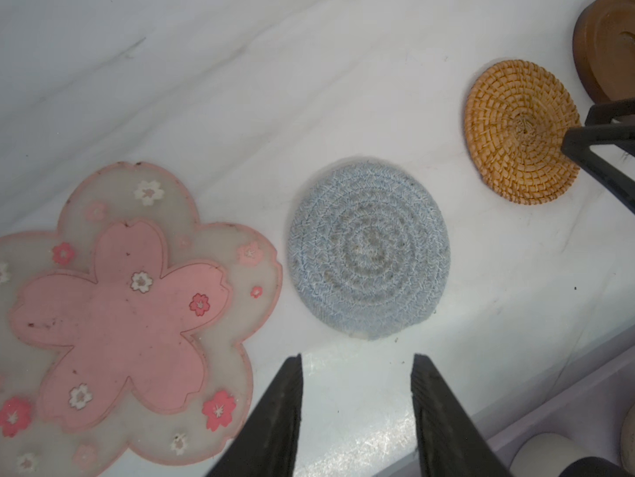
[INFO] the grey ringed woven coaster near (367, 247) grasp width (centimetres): 10.5
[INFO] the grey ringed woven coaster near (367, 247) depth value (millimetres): 188
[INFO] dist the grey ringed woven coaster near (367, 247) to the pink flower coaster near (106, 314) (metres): 0.144
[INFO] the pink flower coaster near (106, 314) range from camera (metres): 0.154
